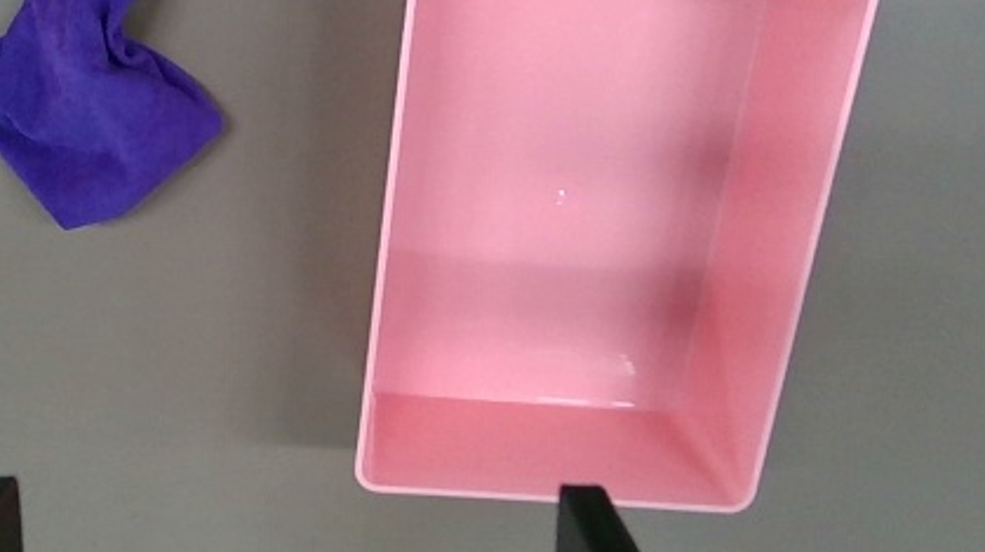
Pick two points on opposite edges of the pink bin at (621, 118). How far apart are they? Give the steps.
True size ≈ 24.9 cm
Edges: (387, 205), (812, 252)
Size in pixels = √((812 − 387)² + (252 − 205)²) = 428 px
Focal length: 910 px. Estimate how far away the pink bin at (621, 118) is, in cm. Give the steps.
Distance = focal length × true size ÷ size in pixels = 910 × 24.9 ÷ 428 = 52.9 cm
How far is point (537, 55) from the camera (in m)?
0.56
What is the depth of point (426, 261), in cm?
59.8
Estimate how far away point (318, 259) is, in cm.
59.8
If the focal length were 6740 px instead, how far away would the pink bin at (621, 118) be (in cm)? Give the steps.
Distance = focal length × true size ÷ size in pixels = 6740 × 24.9 ÷ 428 = 392.1 cm
